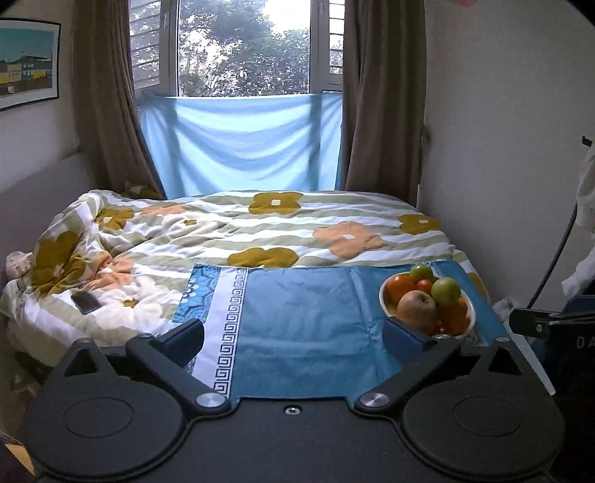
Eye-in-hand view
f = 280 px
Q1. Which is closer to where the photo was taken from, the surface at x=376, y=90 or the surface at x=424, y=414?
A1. The surface at x=424, y=414.

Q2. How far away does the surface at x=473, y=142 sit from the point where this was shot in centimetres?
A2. 103 centimetres.

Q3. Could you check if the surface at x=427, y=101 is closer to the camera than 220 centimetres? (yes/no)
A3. Yes.

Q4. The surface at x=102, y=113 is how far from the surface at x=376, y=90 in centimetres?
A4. 169 centimetres.

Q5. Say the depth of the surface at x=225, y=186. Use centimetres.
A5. 177 centimetres.

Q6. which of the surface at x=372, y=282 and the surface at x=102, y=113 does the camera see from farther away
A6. The surface at x=102, y=113.

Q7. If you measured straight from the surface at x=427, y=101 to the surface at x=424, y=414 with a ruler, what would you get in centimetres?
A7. 180 centimetres.

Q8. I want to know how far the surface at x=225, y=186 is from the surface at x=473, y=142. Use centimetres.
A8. 150 centimetres.

